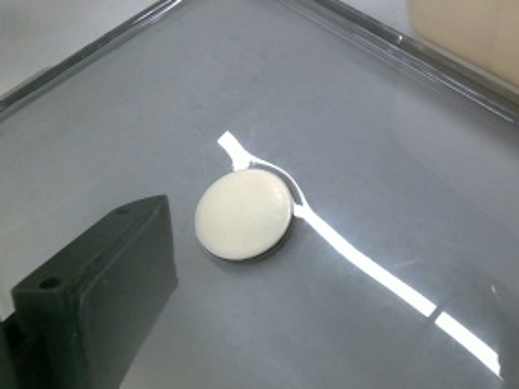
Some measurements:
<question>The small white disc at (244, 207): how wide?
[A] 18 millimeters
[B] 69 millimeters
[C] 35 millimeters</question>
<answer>C</answer>
